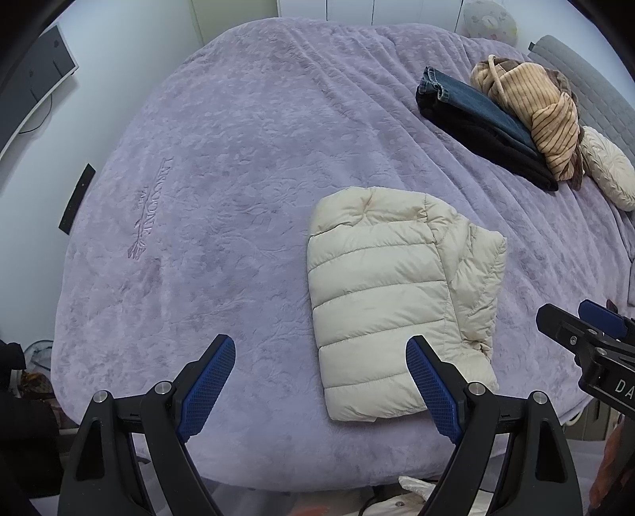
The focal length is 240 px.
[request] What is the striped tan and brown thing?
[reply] It looks like a bundled or folded piece of striped clothing.
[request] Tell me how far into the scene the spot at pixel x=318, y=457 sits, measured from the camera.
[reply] Roughly 0.234 m
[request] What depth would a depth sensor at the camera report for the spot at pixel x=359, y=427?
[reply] Roughly 0.252 m
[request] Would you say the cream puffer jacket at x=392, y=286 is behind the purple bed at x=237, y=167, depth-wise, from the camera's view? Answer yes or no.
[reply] No
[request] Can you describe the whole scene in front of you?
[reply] I'm looking down at a bed with a soft, light purple cover, with a folded cream puffer garment near the middle and more folded clothes toward the upper right. Black gripper jaws with blue pads reach in from the bottom, and a pale wall is on the left.
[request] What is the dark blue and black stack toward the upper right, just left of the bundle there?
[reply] Folded jeans or trousers
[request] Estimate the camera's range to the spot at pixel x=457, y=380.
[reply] Roughly 0.073 m
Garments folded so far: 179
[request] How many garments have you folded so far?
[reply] I have folded 179 garments so far.
